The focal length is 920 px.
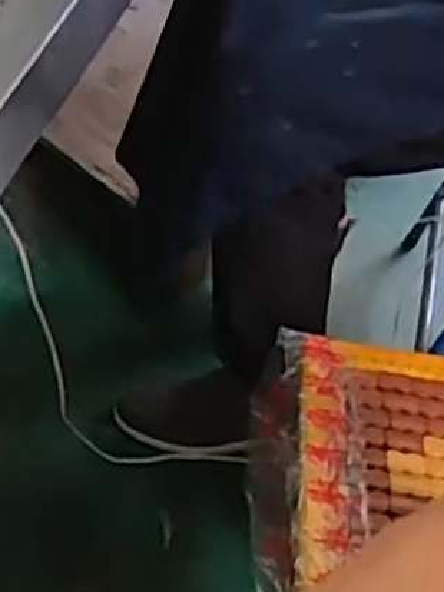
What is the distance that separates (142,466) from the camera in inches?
43.04

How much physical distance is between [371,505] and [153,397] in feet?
1.73

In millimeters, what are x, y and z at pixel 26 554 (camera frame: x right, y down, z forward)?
(-226, 299, 1031)

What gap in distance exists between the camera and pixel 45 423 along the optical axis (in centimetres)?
110.3

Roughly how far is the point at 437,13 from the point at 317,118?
0.427 feet

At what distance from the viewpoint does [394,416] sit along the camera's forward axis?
0.69 m

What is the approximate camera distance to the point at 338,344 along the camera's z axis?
73.4 cm

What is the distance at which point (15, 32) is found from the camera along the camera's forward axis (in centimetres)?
54.8

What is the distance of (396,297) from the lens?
1.28 meters

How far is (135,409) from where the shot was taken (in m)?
1.13

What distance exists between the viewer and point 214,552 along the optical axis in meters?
1.07

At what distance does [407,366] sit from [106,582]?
506 mm

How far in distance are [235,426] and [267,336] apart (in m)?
0.12

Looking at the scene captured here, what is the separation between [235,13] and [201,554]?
0.60 meters

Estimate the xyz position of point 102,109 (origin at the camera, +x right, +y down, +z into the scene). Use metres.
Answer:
(-0.183, -0.281, 1.391)

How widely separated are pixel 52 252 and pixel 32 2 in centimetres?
78.0

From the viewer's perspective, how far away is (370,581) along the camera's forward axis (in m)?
0.37

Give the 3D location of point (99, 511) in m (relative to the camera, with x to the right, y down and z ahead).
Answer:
(-0.145, 0.255, 1.068)
